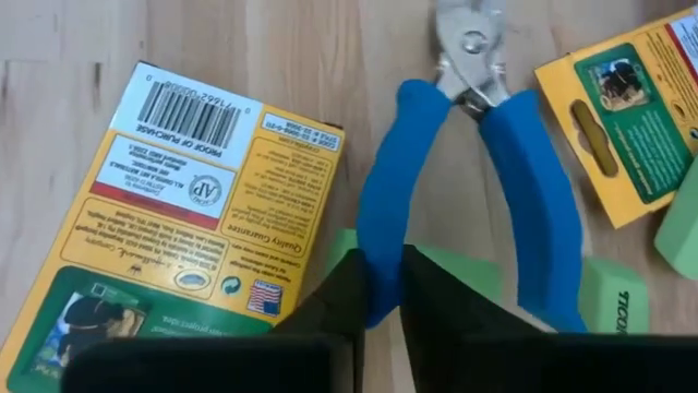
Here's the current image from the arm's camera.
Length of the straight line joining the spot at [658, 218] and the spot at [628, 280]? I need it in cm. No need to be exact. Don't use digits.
four centimetres
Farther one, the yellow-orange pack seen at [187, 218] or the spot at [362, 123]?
the spot at [362, 123]
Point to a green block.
[470, 272]
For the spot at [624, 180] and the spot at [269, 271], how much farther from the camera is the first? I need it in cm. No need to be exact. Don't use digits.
three centimetres
